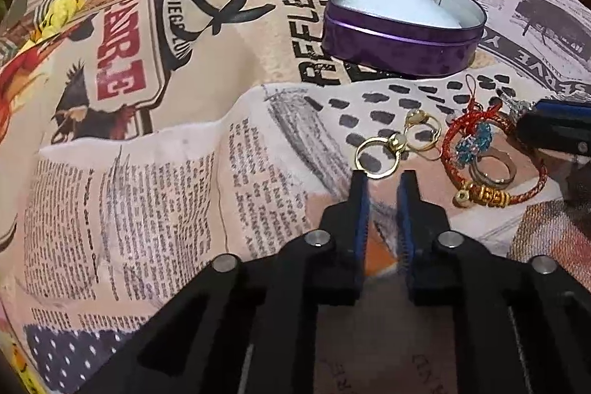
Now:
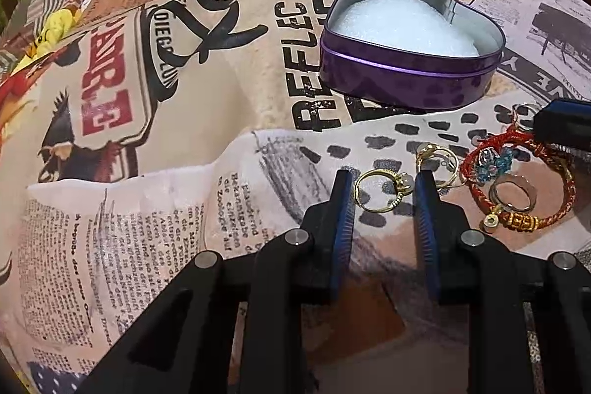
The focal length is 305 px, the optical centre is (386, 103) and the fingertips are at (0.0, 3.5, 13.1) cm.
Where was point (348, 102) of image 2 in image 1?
[347, 67]
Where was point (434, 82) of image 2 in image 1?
[424, 53]
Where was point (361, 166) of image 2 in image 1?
[359, 115]
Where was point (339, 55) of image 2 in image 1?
[340, 24]
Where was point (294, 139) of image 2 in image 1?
[299, 90]
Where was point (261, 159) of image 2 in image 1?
[269, 106]
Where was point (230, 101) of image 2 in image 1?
[240, 65]
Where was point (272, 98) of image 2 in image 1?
[279, 59]
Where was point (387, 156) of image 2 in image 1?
[382, 109]
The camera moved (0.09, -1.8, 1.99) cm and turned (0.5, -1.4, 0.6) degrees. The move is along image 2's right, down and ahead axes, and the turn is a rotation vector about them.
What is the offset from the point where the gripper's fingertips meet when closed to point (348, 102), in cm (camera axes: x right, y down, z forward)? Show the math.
Match in image 1: (347, 67)
Lens distortion: small
Corrected for the turn = (347, 67) rotated by (-0.5, 1.4, -0.6) degrees = (354, 70)
Disparity in y = 70 - 102 = -32 px
Pixels from centre = 70 - 103 = -33 px
Depth = (focal length · move down - pixels from centre · move ahead) / disparity = (305 · (-1.8) - (-33) · 1.99) / (-32) = (-549 - (-65.67)) / (-32) = -483.33 / (-32) = 15.1 cm
Right of the camera = (x - centre x) · depth / focal length = (348 - 386) · 15.1 / 305 = -1.9 cm
Down from the camera = (y - centre y) · depth / focal length = (102 - 103) · 15.1 / 305 = 0.0 cm
From the fingertips = (right, down, depth) - fingertips = (-1.9, 0.0, 15.1) - (0.0, 3.5, 13.1) = (-1.9, -3.5, 2.0) cm
If I closed now, would that point be between the fingertips? no
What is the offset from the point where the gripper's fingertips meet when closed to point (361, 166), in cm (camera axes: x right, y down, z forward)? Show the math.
Match in image 1: (359, 115)
Lens distortion: small
Corrected for the turn = (359, 115) rotated by (-0.5, 1.4, -0.6) degrees = (367, 118)
Disparity in y = 118 - 166 = -48 px
Pixels from centre = 118 - 103 = 15 px
Depth = (focal length · move down - pixels from centre · move ahead) / disparity = (305 · (-1.8) - 15 · 1.99) / (-48) = (-549 - 29.85) / (-48) = -578.85 / (-48) = 12.1 cm
Right of the camera = (x - centre x) · depth / focal length = (361 - 386) · 12.1 / 305 = -1.0 cm
Down from the camera = (y - centre y) · depth / focal length = (166 - 103) · 12.1 / 305 = 2.5 cm
From the fingertips = (right, down, depth) - fingertips = (-1.0, 2.5, 12.1) - (0.0, 3.5, 13.1) = (-1.0, -1.0, -1.0) cm
If I closed now, would that point be between the fingertips? maybe
